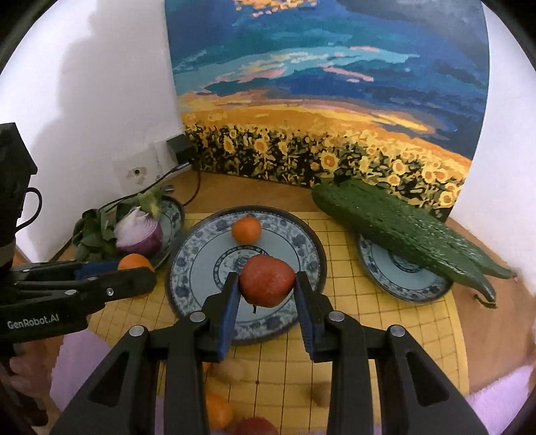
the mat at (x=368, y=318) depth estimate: 6.8 inches
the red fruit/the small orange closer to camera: The red fruit
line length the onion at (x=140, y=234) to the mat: 10.5 inches
